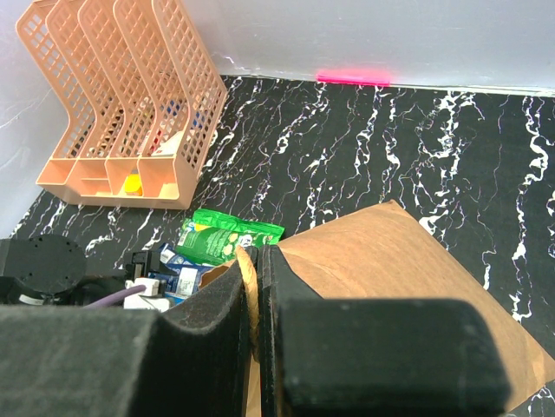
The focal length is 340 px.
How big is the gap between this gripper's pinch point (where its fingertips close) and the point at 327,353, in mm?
117

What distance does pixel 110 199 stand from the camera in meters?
0.703

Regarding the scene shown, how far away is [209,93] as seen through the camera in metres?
0.736

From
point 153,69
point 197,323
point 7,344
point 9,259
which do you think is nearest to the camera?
point 7,344

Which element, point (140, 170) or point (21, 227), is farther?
point (21, 227)

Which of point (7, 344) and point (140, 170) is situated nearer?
point (7, 344)

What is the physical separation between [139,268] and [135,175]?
33.9 cm

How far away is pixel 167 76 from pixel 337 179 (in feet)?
1.391

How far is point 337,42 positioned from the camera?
2.209ft

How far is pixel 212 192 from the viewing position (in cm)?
67.6

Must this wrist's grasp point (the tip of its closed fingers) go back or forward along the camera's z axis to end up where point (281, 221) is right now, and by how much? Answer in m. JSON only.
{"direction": "forward", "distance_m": 0.452}

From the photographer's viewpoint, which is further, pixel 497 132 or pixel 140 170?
pixel 140 170

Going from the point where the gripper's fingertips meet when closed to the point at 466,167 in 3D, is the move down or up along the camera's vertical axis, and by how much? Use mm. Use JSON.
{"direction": "up", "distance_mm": 90}

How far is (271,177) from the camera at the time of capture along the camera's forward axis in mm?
654

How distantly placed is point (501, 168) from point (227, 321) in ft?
1.964

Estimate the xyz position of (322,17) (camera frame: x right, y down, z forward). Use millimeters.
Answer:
(83, -367, 642)

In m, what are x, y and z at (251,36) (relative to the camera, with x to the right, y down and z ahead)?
(-0.060, -0.383, 0.744)

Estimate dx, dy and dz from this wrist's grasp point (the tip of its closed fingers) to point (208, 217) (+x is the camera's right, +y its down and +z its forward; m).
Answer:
(-0.121, -0.006, 0.484)

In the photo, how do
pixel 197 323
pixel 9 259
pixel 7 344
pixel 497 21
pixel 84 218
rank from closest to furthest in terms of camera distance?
pixel 7 344 → pixel 197 323 → pixel 9 259 → pixel 497 21 → pixel 84 218

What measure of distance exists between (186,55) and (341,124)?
0.326 metres

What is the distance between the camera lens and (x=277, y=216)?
61.0cm

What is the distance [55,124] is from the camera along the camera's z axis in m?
0.846

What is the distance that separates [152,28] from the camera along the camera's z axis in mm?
661

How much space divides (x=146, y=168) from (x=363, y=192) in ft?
1.342

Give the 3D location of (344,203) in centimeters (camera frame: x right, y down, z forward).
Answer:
(11.4, -1.4, 58.6)

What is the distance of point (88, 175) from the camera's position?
71.0 cm

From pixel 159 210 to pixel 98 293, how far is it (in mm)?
335
